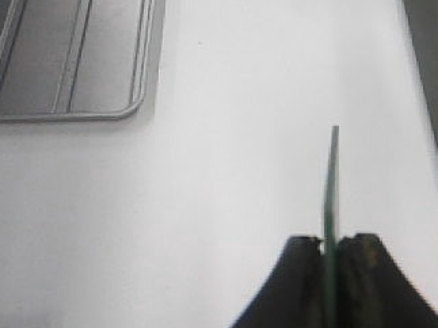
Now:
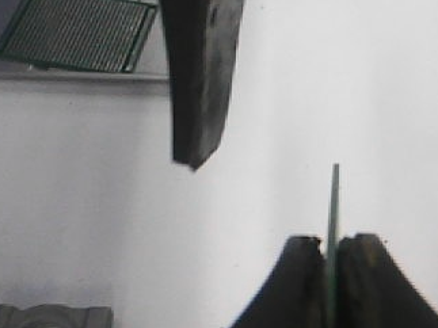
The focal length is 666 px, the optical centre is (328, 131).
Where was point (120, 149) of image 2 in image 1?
[61, 183]
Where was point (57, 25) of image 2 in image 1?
[4, 71]
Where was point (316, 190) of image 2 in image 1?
[248, 211]
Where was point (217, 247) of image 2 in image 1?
[151, 270]
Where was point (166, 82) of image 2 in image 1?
[109, 117]
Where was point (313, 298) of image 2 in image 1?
on the gripper
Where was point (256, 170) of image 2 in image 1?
[191, 195]
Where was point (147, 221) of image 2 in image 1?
[84, 249]
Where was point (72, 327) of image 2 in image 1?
out of view
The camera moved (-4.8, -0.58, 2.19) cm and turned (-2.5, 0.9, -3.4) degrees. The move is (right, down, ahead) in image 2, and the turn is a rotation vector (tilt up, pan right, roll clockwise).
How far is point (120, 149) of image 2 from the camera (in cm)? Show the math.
Same point in image 1: (61, 183)
Lens distortion: small
Corrected for the turn = (61, 183) rotated by (2.5, -0.9, 3.4) degrees = (48, 138)
Shift in x = 48 - 120 = -72 px
Pixels from centre = 48 - 328 = -280 px
Depth = (focal length * move right - pixels from centre * move ahead) / shift = (666 * (-4.8) - (-280) * 2.19) / (-72) = (-3196.8 - (-613.2)) / (-72) = -2583.6 / (-72) = 35.9 cm
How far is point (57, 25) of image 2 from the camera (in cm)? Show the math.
Same point in image 1: (4, 71)
Lens distortion: small
Corrected for the turn = (4, 71) rotated by (2.5, -0.9, 3.4) degrees = (-6, 21)
Shift in x = -6 - 57 = -63 px
Pixels from centre = -6 - 328 = -334 px
Depth = (focal length * move right - pixels from centre * move ahead) / shift = (666 * (-4.8) - (-334) * 2.19) / (-63) = (-3196.8 - (-731.46)) / (-63) = -2465.34 / (-63) = 39.1 cm
